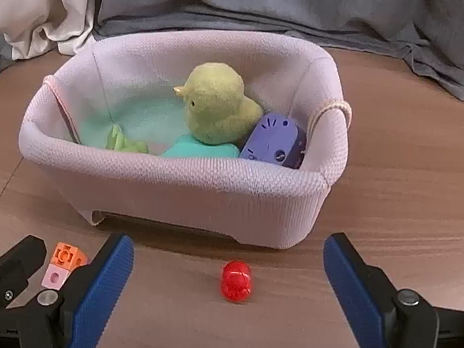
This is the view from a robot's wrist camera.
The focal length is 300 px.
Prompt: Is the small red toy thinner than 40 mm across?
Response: yes

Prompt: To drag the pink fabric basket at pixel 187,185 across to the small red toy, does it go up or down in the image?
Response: down

